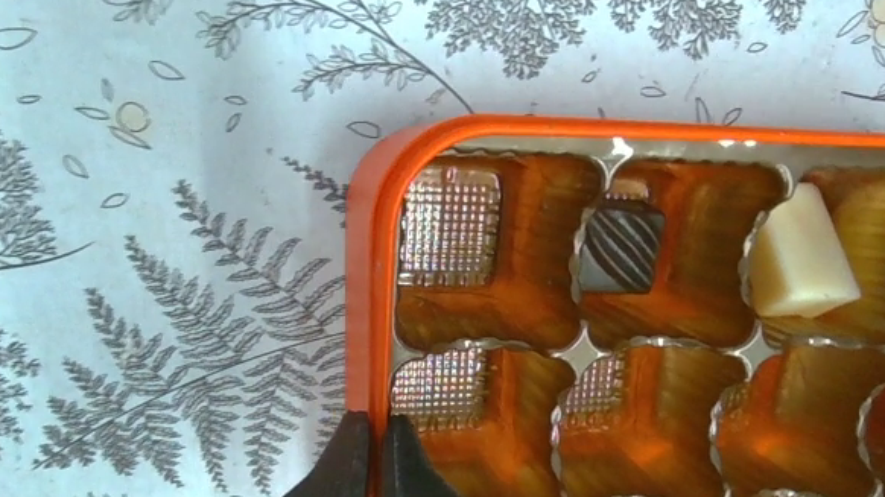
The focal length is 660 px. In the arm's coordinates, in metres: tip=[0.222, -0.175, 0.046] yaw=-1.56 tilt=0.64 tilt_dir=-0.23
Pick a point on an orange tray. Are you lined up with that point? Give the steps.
Orange tray: pixel (647, 420)
Spot straight below the gripper: (358, 380)
Offset right in the image ≈ 0.084 m
Offset up in the image ≈ -0.015 m
Image right, in the arm's axes = (cos(yaw), sin(yaw)) = (cos(-1.56), sin(-1.56)) = (0.011, -1.000)
Image up, in the arm's axes = (-sin(yaw), cos(yaw)) = (1.000, 0.011)
Move = offset right × image right + offset up × image up = 0.084 × (0.011, -1.000) + (-0.015) × (1.000, 0.011) = (-0.014, -0.084) m
Goal = tip + move = (0.222, -0.175) + (-0.014, -0.084) = (0.208, -0.259) m
Length of the move = √((-0.014)² + (-0.084)²) = 0.085 m
Lined up (within 0.02 m)? 0.085 ≥ 0.02, so no
